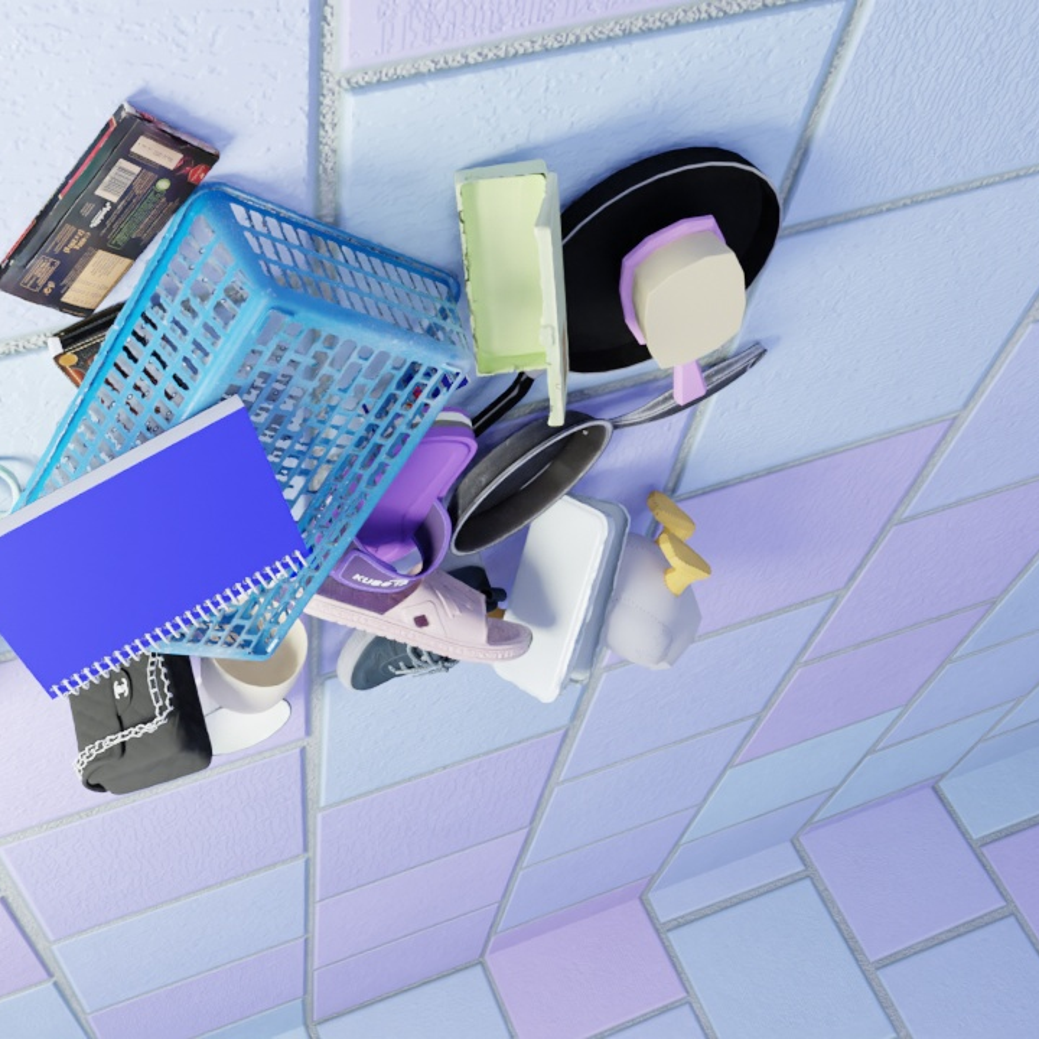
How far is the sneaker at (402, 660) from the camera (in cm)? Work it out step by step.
Edge pixels: (353, 689), (503, 587)
True span across the view ≈ 19.1 cm
Apparent span = √((503 − 353)² + (689 − 587)²) = 181 px
Focal length ≈ 1320 px
Distance from the camera = focal length × true span / apparent span = 1320 × 19.1 / 181 = 139.3 cm
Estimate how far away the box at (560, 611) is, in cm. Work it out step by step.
Edge pixels: (588, 498), (537, 699)
True span across the view ≈ 20.8 cm
Apparent span = √((588 − 537)² + (699 − 498)²) = 207 px
Distance from the camera = focal length × true span / apparent span = 1320 × 20.8 / 207 = 132.6 cm
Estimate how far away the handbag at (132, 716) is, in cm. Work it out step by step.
Edge pixels: (75, 765), (207, 730)
True span across the view ≈ 12.4 cm
Apparent span = √((207 − 75)² + (765 − 730)²) = 137 px
Distance from the camera = focal length × true span / apparent span = 1320 × 12.4 / 137 = 119.5 cm
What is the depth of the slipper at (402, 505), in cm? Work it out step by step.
Edge pixels: (470, 421), (362, 590)
True span across the view ≈ 17.3 cm
Apparent span = √((470 − 362)² + (590 − 421)²) = 201 px
Distance from the camera = focal length × true span / apparent span = 1320 × 17.3 / 201 = 113.6 cm
